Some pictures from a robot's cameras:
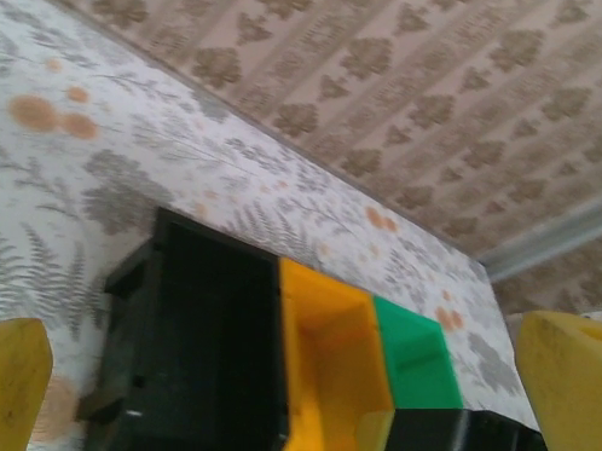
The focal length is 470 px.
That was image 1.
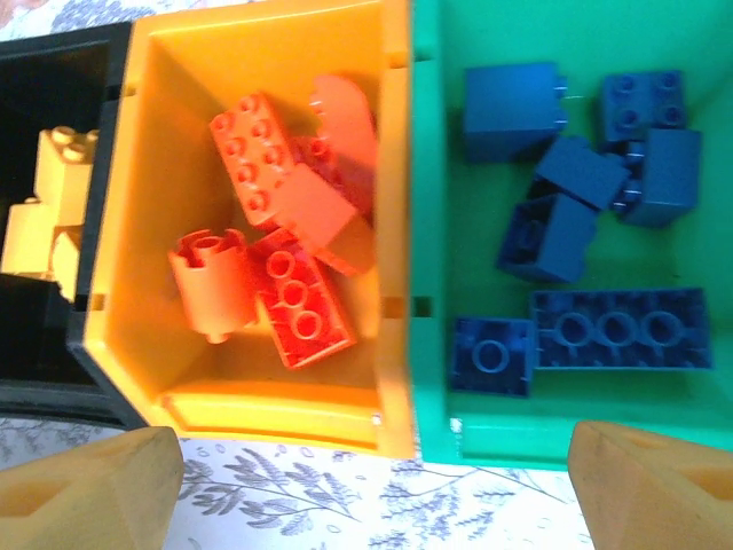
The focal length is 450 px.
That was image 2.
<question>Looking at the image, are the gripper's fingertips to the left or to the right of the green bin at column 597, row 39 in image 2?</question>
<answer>left</answer>
